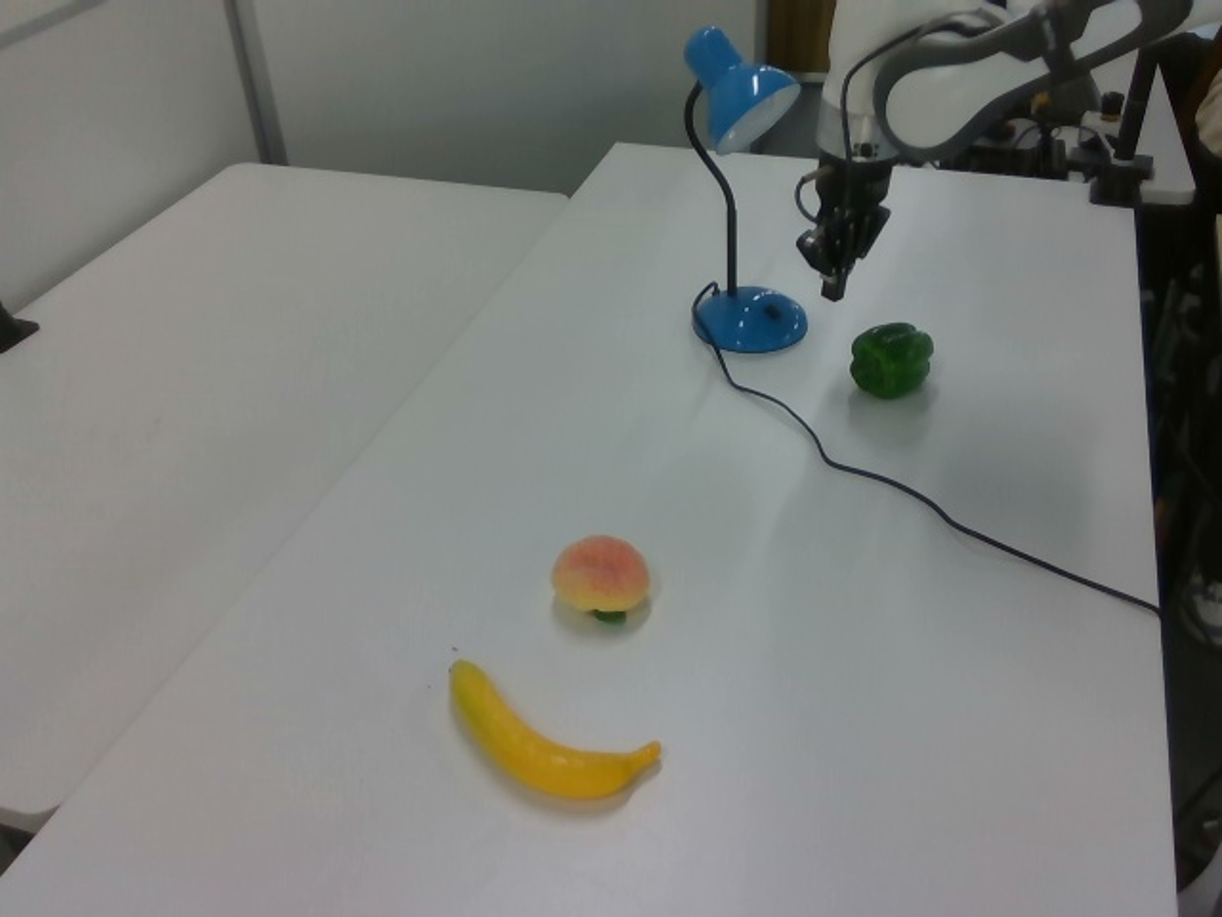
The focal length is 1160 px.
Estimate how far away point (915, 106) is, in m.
0.98
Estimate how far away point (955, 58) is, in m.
0.96
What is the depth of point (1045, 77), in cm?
93.5
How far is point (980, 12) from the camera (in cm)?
103.4
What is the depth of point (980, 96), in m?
0.96
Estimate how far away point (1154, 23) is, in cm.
88.7
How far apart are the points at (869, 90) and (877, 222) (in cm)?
19.0
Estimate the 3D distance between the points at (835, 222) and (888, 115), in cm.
19.7
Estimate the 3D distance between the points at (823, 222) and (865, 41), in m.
0.20
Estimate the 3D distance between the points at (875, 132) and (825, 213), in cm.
10.4
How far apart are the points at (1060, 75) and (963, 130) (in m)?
0.09
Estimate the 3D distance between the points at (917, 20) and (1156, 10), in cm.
22.2
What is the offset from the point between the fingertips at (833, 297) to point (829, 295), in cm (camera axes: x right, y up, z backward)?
-0.7, 0.0, 1.7
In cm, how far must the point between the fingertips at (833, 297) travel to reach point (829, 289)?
2.3
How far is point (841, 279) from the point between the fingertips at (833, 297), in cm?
3.2
